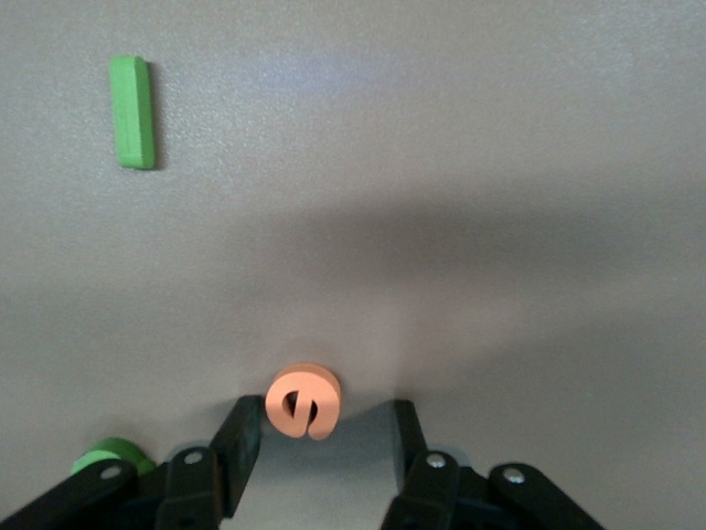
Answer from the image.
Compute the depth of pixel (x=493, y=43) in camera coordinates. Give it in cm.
12.8
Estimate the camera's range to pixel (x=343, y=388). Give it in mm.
152
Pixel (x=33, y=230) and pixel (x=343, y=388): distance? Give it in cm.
11.8
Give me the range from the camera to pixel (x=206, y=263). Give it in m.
0.143
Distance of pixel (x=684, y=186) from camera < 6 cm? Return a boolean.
false
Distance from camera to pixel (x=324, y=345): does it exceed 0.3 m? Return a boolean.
false
